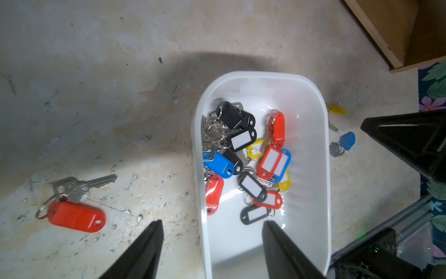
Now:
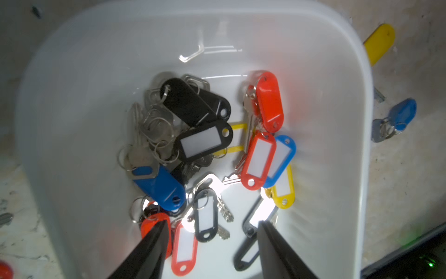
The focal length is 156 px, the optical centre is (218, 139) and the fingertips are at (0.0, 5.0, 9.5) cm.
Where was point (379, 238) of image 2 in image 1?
[341, 229]
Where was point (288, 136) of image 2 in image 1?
[286, 149]
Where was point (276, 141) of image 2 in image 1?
[281, 151]
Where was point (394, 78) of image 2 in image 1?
[341, 118]
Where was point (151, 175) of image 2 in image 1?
[210, 158]
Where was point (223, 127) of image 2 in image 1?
[251, 131]
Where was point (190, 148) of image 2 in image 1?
[236, 143]
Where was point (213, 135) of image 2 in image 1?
[247, 135]
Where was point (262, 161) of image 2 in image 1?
[272, 162]
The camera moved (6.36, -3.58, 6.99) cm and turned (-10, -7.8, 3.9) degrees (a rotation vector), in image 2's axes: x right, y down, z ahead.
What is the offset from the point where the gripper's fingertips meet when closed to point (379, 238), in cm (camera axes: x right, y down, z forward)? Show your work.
Same point in image 1: (341, 229)
Lens distortion: small
Without the rotation = (341, 229) rotated by (10, 7.8, -3.9) degrees = (373, 195)
Shift in y = 195 - 238 = -43 px
Pixels from centre = 195 - 139 = 56 px
Depth = (focal length × move down - pixels from centre × move ahead) / shift = (156 × (-3.58) - 56 × 6.99) / (-43) = (-558.48 - 391.44) / (-43) = -949.92 / (-43) = 22.1 cm
Right of the camera ≈ 23.0 cm
Down from the camera ≈ 13.1 cm
From the fingertips = (right, down, depth) - fingertips = (23.0, 13.1, 22.1) - (0.0, 5.0, 9.5) = (23.0, 8.1, 12.6) cm
Between the fingers? no
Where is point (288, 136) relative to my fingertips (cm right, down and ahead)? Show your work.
Same point in image 1: (286, 149)
Lens distortion: small
Without the rotation = (286, 149) rotated by (10, 7.8, -3.9) degrees = (313, 116)
Shift in x = 313 - 288 = 25 px
Pixels from centre = 313 - 218 = 95 px
Depth = (focal length × move right - pixels from centre × move ahead) / shift = (156 × 6.36 - 95 × 6.99) / 25 = (992.16 - 664.05) / 25 = 328.11 / 25 = 13.1 cm
Right of the camera = (x - centre x) × depth / focal length = (288 - 218) × 13.1 / 156 = 5.9 cm
Down from the camera = (y - centre y) × depth / focal length = (136 - 139) × 13.1 / 156 = -0.3 cm
From the fingertips = (right, down, depth) - fingertips = (5.9, -0.3, 13.1) - (0.0, 5.0, 9.5) = (5.9, -5.3, 3.6) cm
Between the fingers? no
